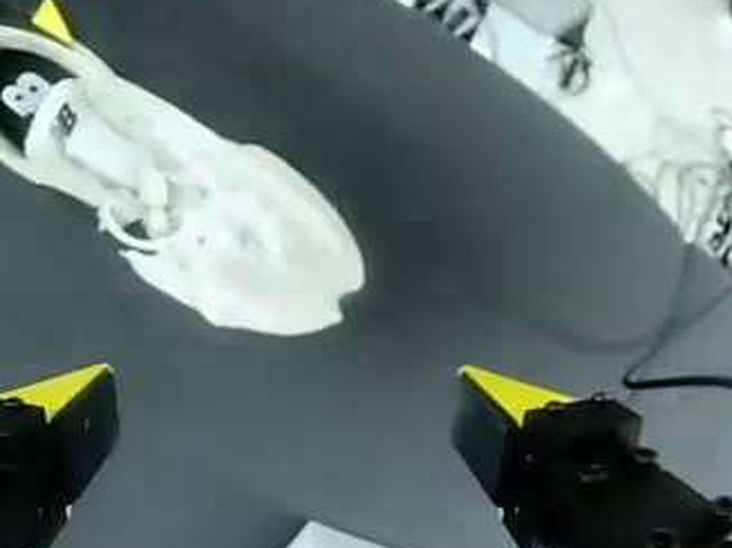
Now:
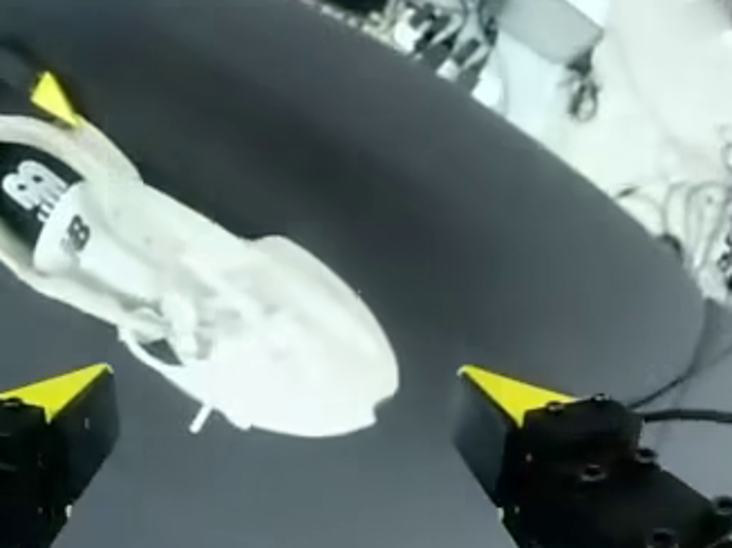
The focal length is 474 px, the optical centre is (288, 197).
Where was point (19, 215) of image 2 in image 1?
[13, 122]
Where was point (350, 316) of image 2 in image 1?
[318, 210]
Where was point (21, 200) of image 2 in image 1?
[17, 109]
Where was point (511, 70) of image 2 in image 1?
[501, 40]
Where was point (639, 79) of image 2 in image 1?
[631, 57]
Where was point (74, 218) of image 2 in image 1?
[63, 105]
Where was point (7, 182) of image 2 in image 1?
[6, 92]
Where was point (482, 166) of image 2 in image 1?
[451, 90]
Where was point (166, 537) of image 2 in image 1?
[140, 457]
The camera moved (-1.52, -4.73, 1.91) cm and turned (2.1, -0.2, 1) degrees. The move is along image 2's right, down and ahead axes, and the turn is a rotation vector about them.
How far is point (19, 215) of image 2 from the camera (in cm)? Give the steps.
Same point in image 1: (13, 122)
Lens distortion: too large to triangulate
Depth by eye ≈ 25.7 cm
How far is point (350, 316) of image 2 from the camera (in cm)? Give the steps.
Same point in image 1: (318, 210)
Lens distortion: small
Without the rotation = (318, 210) rotated by (-2.1, 0.2, -1) degrees = (320, 227)
Disparity in y = 227 − 316 = -89 px
Pixels from centre = 227 − 197 = 30 px
Depth = (focal length × move down − pixels from centre × move ahead) / disparity = (474 × (-4.73) − 30 × 1.91) / (-89) = (-2242.02 − 57.3) / (-89) = -2299.32 / (-89) = 25.8 cm
